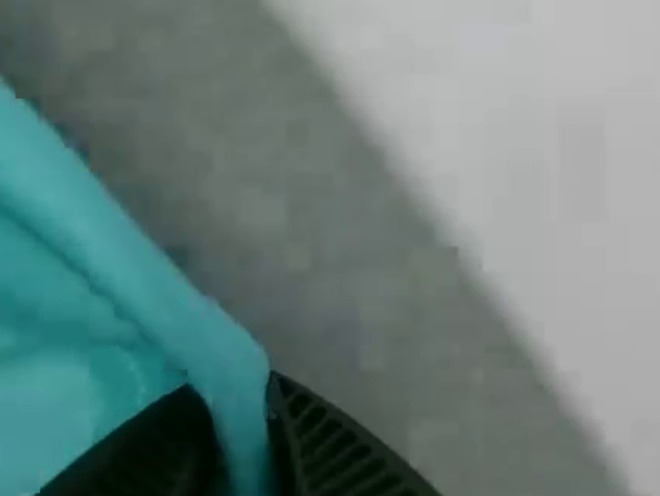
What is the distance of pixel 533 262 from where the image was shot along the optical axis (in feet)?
1.633

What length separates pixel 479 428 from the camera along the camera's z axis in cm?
47.9

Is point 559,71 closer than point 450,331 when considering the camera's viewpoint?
Yes

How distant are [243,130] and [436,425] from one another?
22.7cm

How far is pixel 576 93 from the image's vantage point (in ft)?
1.344

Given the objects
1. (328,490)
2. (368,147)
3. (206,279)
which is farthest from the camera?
(368,147)

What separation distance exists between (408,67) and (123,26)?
0.181 m

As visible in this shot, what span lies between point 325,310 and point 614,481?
300 mm

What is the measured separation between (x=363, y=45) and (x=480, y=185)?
0.123 meters

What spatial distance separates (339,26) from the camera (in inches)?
18.31

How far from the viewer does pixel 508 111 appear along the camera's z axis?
1.447 feet

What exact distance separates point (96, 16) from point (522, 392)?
0.379 metres

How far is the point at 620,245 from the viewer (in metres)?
0.455

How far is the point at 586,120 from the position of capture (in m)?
0.417

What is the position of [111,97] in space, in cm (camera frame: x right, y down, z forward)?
(-11.8, -8.1, 37.2)

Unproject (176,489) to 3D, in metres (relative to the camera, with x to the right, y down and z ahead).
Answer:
(-0.022, 0.035, 0.098)

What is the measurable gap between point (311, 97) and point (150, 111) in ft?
0.381

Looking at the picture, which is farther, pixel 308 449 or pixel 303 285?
pixel 303 285

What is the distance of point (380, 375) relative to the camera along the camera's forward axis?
0.438 metres

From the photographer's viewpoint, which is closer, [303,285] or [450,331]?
[303,285]

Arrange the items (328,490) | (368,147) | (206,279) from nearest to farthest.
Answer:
(328,490) < (206,279) < (368,147)

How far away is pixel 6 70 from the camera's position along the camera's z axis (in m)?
0.343

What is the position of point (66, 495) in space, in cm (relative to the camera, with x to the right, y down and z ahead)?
(-3.5, 3.3, 9.1)
